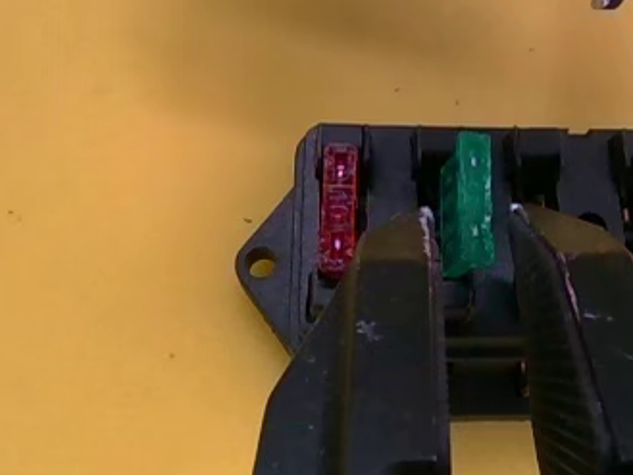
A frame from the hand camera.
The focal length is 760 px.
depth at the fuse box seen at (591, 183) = 12.3 cm
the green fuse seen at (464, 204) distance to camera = 11.4 cm
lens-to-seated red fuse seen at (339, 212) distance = 12.2 cm
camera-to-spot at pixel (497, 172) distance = 12.2 cm
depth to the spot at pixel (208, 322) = 13.3 cm
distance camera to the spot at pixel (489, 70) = 15.0 cm
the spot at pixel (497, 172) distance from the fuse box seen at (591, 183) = 1.7 cm
